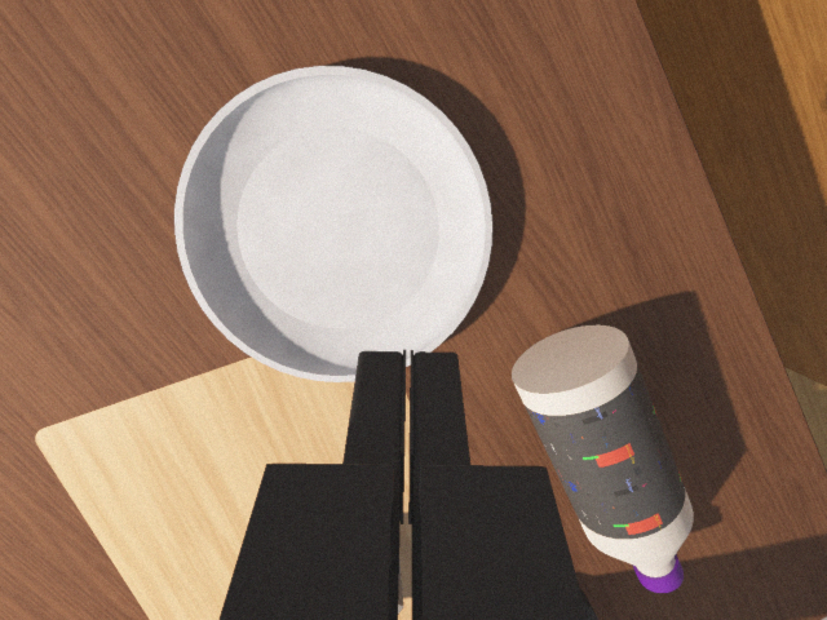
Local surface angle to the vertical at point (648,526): 84°
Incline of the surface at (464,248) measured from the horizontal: 30°
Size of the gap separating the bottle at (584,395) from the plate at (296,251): 4.6 centimeters
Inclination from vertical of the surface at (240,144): 64°
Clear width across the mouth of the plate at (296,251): 16.5 centimeters
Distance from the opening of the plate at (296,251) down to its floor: 1.9 centimeters
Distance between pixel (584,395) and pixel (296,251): 18.1 centimeters
